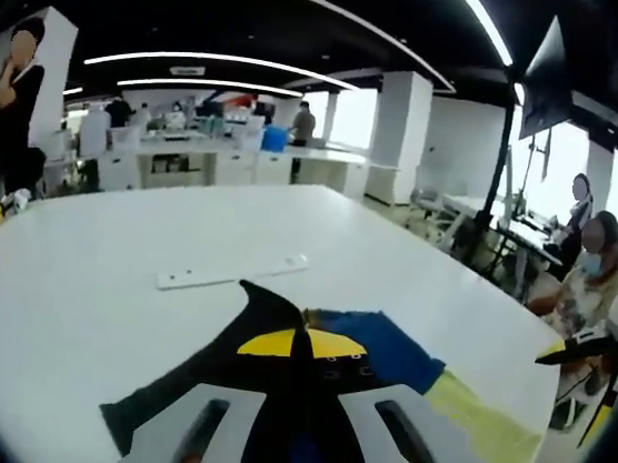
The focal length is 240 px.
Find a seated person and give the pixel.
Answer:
(591, 270)

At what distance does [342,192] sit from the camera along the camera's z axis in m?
3.04

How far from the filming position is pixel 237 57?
3714 mm

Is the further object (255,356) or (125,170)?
(125,170)

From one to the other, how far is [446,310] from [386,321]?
0.16 metres

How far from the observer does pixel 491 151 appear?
3340 millimetres

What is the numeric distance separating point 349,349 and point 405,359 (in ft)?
0.81

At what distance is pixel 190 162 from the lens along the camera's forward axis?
408.7 centimetres

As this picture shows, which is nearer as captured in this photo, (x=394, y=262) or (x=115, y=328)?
(x=115, y=328)

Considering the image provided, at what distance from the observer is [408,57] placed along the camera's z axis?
2943 mm

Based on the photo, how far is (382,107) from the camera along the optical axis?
3.99 m

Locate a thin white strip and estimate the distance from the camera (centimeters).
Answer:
[229,271], 40.4 centimeters

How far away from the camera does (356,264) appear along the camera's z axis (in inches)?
19.92

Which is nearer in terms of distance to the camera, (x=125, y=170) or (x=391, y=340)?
(x=391, y=340)

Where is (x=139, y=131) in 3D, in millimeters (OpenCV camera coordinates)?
(-1542, -925, 1613)

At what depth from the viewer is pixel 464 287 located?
48.1 centimetres

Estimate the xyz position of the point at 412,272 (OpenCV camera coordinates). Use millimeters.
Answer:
(244, 95, 511)

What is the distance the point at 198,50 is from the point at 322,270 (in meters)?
5.04

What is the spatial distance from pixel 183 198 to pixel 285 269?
0.48 m
